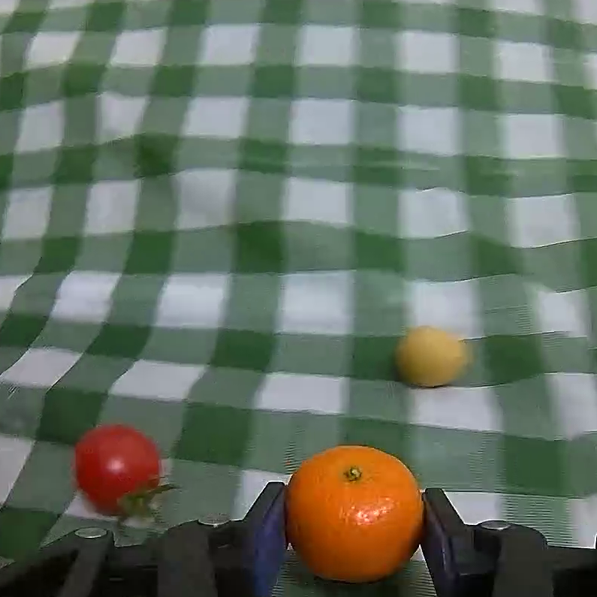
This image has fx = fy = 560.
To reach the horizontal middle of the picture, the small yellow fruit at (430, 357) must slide left.
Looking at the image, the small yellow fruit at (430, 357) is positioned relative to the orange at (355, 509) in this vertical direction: up.
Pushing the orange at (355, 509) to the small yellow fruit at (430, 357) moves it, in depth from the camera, farther
